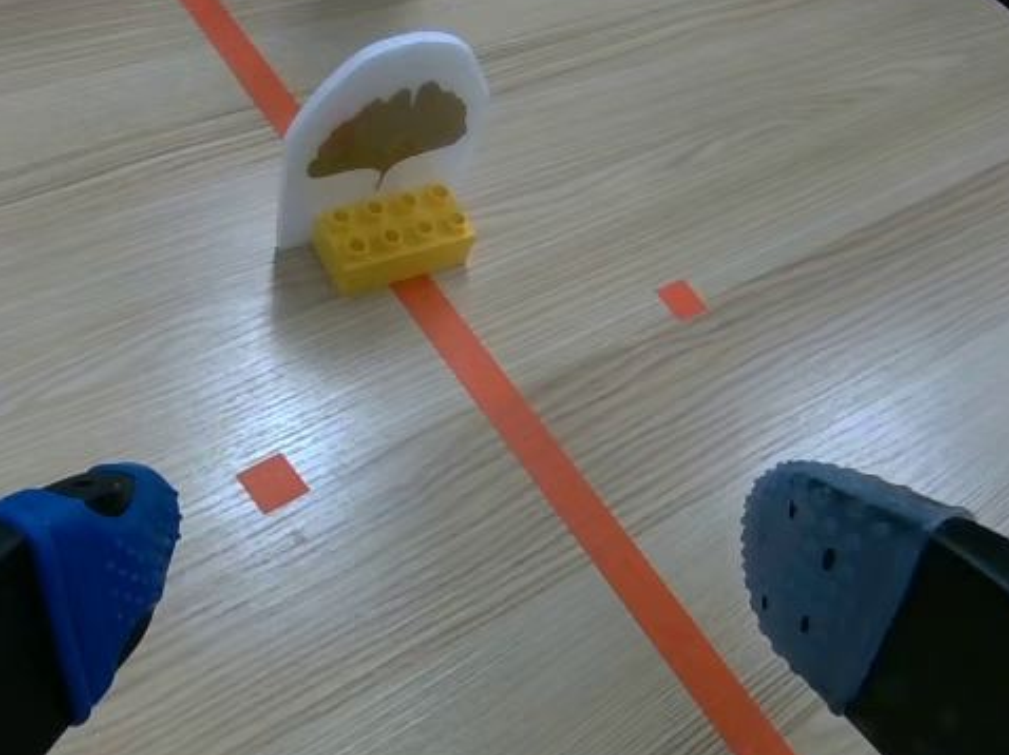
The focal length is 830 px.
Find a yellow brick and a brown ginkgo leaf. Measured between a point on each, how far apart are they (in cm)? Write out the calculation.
Yellow brick: at (385, 239), depth ≈ 35.7 cm
Brown ginkgo leaf: at (391, 131), depth ≈ 33.0 cm
Offset across the image ≈ 3.6 cm
Depth offset = 35.7 - 33.0 = 2.7 cm
Total distance = √(offset across the image² + depth offset²) = √(3.6² + 2.7²) = 4.5 cm
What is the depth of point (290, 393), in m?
0.335
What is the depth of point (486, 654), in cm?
29.6
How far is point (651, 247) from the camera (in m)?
0.410
